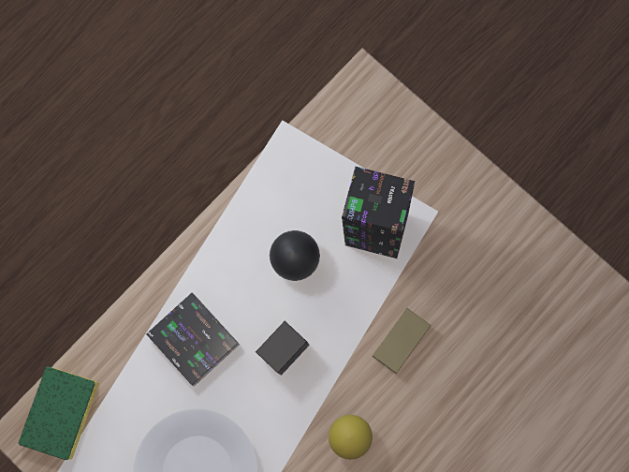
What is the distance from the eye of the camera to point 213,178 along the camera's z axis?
2278mm

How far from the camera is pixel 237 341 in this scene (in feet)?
4.443

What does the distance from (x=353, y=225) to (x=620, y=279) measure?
1.287 ft

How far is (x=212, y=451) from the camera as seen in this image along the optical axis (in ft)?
4.359

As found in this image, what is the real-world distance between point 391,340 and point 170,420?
30.5cm

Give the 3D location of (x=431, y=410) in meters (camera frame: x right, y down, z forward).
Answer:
(0.154, 0.229, 1.328)

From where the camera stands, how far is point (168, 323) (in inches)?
52.94

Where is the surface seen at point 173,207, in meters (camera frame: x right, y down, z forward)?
(-0.313, -0.063, 2.271)

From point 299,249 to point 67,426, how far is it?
376 millimetres

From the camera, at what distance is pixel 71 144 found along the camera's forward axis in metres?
2.309

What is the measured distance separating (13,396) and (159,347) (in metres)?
0.999

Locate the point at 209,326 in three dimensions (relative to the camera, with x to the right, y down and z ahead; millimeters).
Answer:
(-138, 119, 1341)

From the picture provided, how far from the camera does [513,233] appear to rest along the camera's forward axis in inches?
53.75

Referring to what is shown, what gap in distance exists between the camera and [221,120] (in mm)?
2302

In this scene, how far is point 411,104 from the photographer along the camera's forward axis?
1406 millimetres

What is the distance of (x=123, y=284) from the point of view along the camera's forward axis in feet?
7.365

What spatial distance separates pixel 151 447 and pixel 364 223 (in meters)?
0.418

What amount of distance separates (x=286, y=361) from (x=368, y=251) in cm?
19.2
